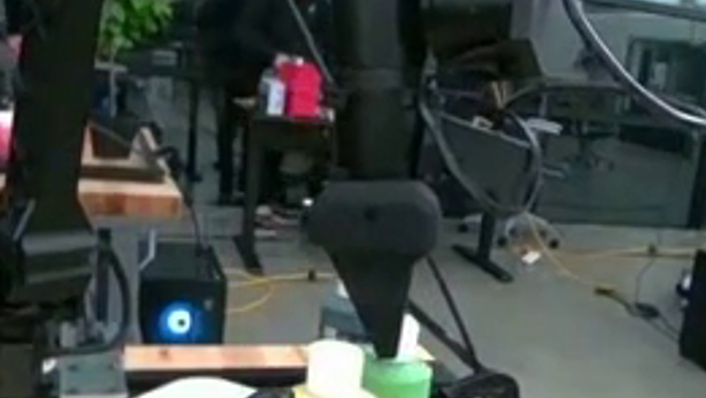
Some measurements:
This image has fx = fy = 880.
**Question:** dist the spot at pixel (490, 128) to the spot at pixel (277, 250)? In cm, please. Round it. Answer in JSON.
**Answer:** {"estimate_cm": 434}

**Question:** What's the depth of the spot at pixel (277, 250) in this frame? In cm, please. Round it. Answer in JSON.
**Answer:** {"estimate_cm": 479}

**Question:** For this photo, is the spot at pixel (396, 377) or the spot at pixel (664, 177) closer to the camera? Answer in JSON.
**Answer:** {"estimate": "spot at pixel (396, 377)"}

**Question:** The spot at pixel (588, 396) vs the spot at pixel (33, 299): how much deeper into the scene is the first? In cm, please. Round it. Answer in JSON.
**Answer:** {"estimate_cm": 264}

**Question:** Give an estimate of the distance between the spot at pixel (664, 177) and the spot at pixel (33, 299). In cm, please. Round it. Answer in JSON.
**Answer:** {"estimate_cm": 548}

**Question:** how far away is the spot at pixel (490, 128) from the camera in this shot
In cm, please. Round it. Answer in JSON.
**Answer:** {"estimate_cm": 49}

